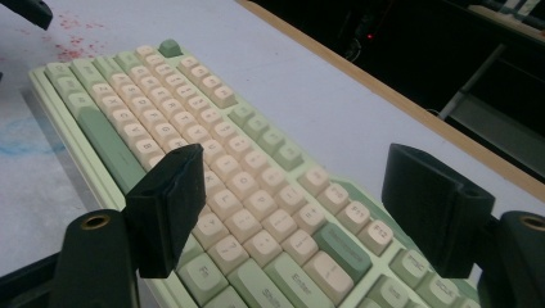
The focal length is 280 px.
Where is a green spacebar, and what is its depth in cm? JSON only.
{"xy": [120, 162], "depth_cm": 18.2}
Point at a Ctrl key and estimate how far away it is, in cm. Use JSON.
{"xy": [256, 288], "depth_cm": 14.6}
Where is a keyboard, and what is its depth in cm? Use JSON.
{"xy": [297, 244], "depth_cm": 17.0}
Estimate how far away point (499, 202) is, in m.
0.306
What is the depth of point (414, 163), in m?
0.085
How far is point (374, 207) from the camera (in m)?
0.206
